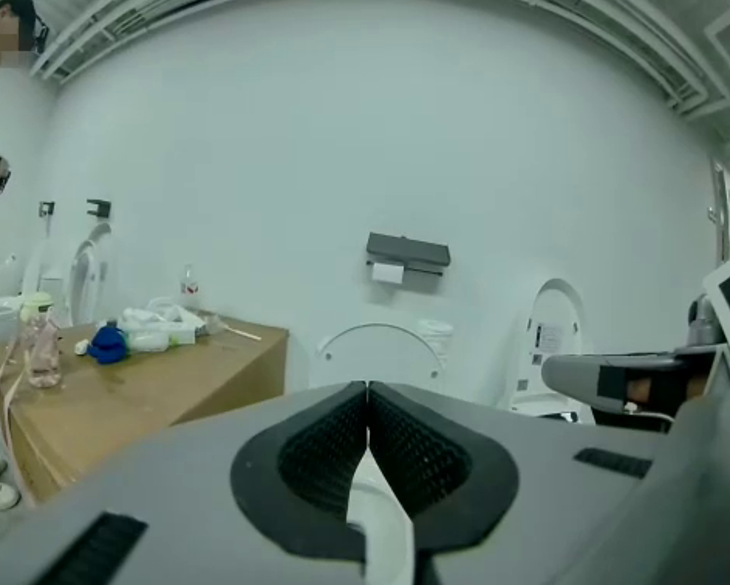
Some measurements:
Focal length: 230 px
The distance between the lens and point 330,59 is 74.0 centimetres.
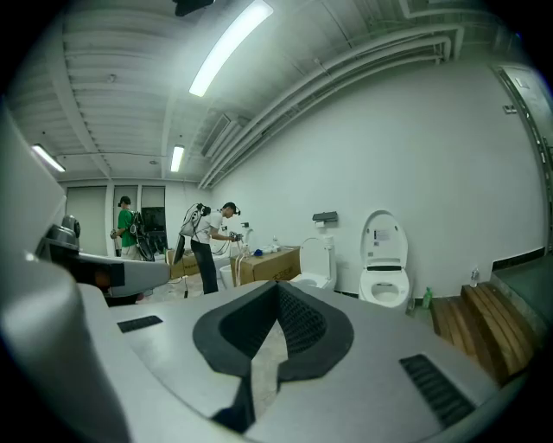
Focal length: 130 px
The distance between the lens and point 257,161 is 243.8 centimetres.
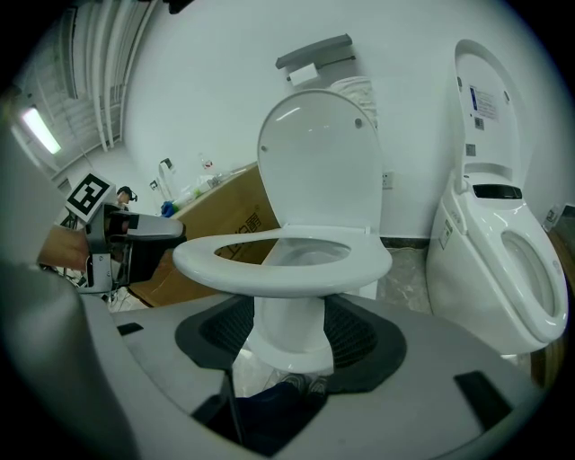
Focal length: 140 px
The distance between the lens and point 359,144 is 26.5 centimetres.
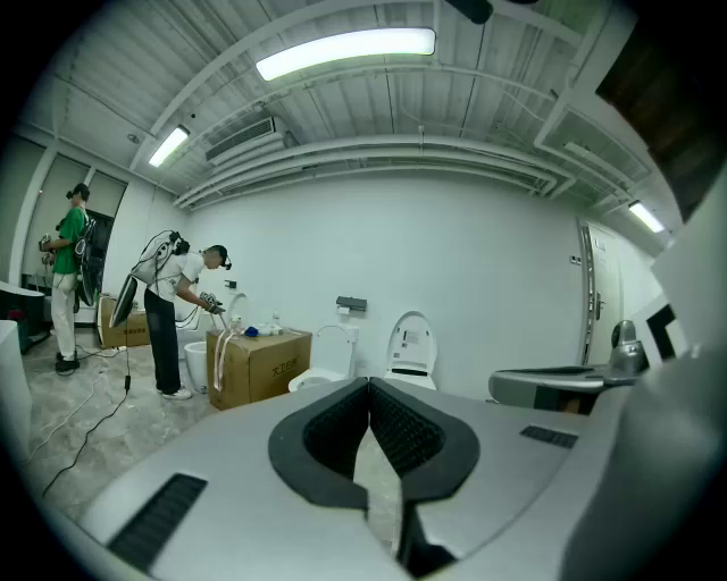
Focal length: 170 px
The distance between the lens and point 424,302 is 155.8 centimetres.
